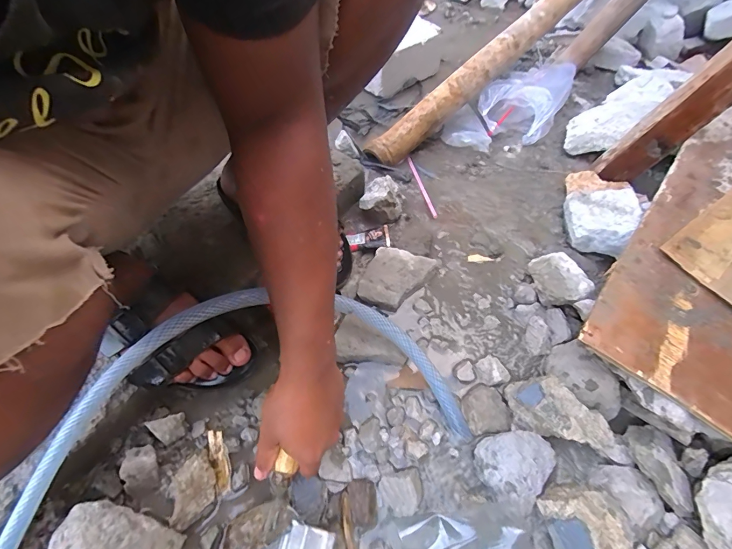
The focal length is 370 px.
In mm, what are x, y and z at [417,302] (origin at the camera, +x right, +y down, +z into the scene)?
(77, 41, 546)

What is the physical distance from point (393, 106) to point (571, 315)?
2.009 feet

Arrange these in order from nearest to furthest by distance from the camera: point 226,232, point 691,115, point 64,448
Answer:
point 64,448, point 226,232, point 691,115

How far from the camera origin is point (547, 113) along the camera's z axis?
729 mm

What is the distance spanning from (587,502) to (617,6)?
1.056 meters

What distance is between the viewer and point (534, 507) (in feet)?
1.328

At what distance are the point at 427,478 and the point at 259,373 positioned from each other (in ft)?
0.816

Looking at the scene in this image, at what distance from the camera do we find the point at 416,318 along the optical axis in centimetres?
52.9

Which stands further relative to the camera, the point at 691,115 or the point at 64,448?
the point at 691,115

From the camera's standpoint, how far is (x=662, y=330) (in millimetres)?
425

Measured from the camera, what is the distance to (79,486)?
1.304ft

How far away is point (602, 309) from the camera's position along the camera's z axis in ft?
1.434

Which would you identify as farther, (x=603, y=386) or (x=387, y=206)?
(x=387, y=206)

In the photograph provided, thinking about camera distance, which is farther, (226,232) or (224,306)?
(226,232)

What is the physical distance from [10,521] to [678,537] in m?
0.653

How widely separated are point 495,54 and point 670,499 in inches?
32.33

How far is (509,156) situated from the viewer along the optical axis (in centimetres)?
76.6

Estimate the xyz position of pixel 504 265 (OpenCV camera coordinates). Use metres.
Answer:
(0.223, -0.015, 0.593)

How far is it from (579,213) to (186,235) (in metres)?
0.612

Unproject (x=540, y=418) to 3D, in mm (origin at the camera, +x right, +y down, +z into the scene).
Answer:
(207, 170, 436)

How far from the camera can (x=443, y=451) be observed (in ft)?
1.437

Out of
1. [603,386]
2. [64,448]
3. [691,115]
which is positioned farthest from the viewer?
[691,115]

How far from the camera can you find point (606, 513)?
379mm
